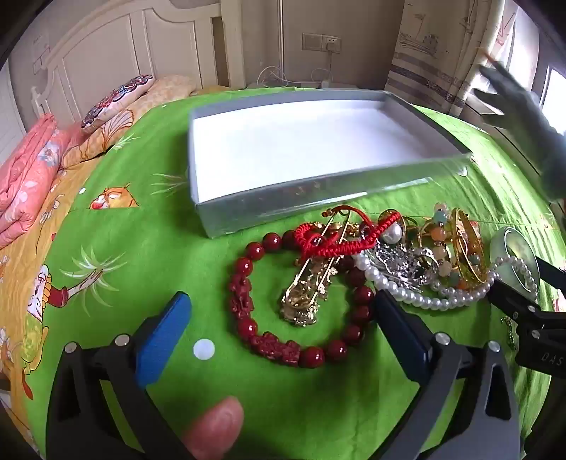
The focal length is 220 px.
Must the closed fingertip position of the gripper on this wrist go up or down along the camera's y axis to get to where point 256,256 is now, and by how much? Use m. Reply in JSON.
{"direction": "up", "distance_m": 0.021}

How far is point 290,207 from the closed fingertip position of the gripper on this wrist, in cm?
5.2

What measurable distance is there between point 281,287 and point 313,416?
74mm

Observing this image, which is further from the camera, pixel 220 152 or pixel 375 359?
pixel 220 152

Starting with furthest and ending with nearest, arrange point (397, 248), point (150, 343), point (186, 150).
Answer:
point (186, 150), point (397, 248), point (150, 343)

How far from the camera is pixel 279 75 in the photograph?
761 millimetres

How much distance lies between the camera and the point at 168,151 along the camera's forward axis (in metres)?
0.205

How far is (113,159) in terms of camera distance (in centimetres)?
21.0

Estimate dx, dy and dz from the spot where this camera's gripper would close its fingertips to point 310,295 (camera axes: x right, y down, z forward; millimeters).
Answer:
(15, -2, -22)

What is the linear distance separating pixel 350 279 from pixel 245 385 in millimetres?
80

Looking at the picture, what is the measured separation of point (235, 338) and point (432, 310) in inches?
4.61

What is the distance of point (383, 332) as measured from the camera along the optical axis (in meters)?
0.090

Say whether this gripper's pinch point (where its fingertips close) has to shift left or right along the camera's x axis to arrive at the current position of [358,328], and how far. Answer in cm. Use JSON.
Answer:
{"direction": "right", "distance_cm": 3.9}

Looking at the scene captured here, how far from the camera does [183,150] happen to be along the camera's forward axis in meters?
0.204

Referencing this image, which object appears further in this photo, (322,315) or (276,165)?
(276,165)

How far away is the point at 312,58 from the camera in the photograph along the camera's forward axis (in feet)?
2.414

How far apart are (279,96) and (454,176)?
0.759 ft

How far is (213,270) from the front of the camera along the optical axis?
0.408 ft

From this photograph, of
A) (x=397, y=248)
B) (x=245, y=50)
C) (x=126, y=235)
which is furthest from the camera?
(x=245, y=50)

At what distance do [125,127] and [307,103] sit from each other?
2.066ft

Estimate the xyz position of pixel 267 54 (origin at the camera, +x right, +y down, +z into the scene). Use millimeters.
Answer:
(-63, -779, 716)

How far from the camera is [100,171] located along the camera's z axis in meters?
0.196

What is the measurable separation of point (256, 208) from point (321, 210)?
50mm

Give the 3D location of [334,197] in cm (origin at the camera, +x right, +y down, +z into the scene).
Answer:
(3.6, -2.5, 14.9)

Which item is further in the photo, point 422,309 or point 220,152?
point 220,152

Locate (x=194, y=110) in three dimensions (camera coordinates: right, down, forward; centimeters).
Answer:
(-9.9, -13.9, 20.4)

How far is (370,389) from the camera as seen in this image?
8.3 centimetres
